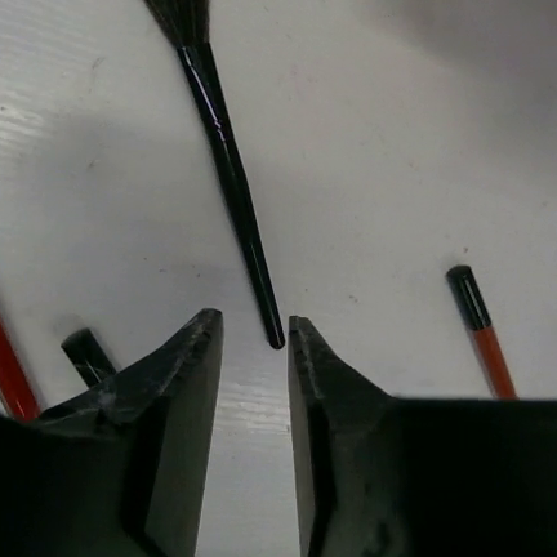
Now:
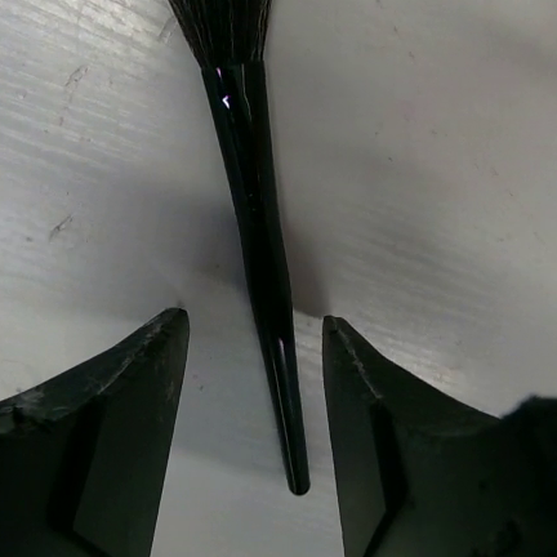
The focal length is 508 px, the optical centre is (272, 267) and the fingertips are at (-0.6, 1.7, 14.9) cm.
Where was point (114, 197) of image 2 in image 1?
[129, 139]
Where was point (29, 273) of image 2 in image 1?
[72, 203]
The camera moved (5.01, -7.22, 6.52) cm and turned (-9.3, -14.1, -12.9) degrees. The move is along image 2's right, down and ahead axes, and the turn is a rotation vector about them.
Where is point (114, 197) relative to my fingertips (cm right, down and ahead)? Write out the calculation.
Match in image 1: (129, 139)
Lens distortion: small
Without the rotation = (129, 139) rotated by (9.3, 14.1, 12.9) degrees = (294, 37)
Shift in x = 294 - 114 = 180 px
Pixels from centre = 294 - 272 = 22 px
Depth = (focal length * move right - pixels from centre * move ahead) / shift = (508 * 5.01 - 22 * 6.52) / 180 = (2545.08 - 143.44) / 180 = 2401.64 / 180 = 13.3 cm
Right of the camera = (x - centre x) * depth / focal length = (114 - 272) * 13.3 / 508 = -4.1 cm
Down from the camera = (y - centre y) * depth / focal length = (197 - 267) * 13.3 / 508 = -1.8 cm
From the fingertips = (right, down, depth) - fingertips = (-4.1, -1.8, 13.3) - (-0.6, 1.7, 14.9) = (-3.5, -3.5, -1.6) cm
Between the fingers? no
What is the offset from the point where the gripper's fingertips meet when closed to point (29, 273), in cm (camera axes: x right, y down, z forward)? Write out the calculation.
Match in image 1: (72, 203)
Lens distortion: small
Without the rotation = (72, 203) rotated by (9.3, 14.1, 12.9) degrees = (228, 94)
Shift in x = 228 - 29 = 199 px
Pixels from centre = 228 - 272 = -44 px
Depth = (focal length * move right - pixels from centre * move ahead) / shift = (508 * 5.01 - (-44) * 6.52) / 199 = (2545.08 - (-286.88)) / 199 = 2831.96 / 199 = 14.2 cm
Right of the camera = (x - centre x) * depth / focal length = (29 - 272) * 14.2 / 508 = -6.8 cm
Down from the camera = (y - centre y) * depth / focal length = (273 - 267) * 14.2 / 508 = 0.2 cm
From the fingertips = (right, down, depth) - fingertips = (-6.8, 0.2, 14.2) - (-0.6, 1.7, 14.9) = (-6.2, -1.5, -0.7) cm
Between the fingers? no
